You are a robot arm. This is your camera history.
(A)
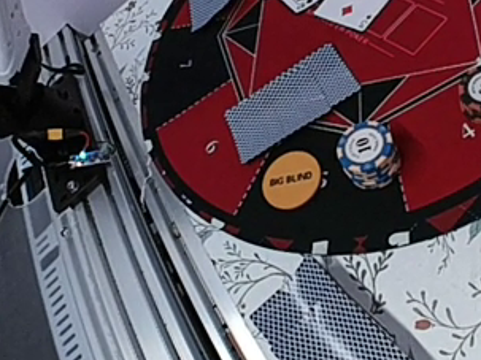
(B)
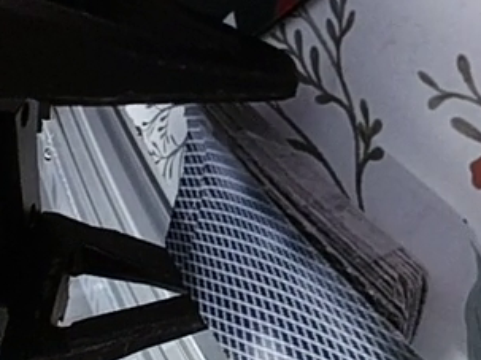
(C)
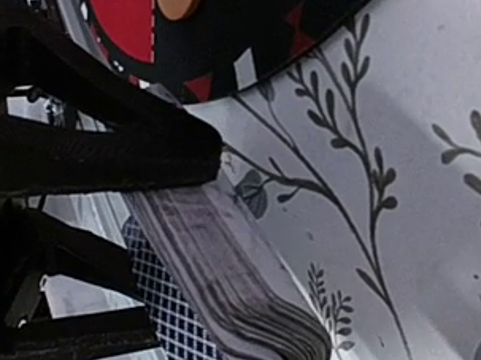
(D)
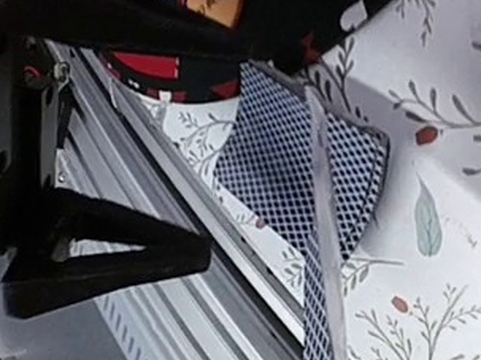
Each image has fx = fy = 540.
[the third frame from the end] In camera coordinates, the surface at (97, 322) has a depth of 15.5 cm.
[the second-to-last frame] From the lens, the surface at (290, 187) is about 15.0 cm away.
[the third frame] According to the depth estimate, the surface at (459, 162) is 9.7 cm from the camera.
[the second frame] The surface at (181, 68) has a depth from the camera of 10.7 cm.
